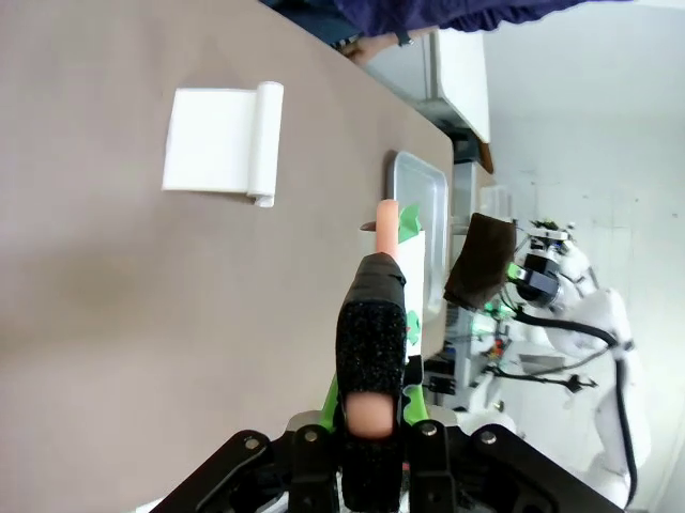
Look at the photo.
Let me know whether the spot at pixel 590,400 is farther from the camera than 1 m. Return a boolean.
true
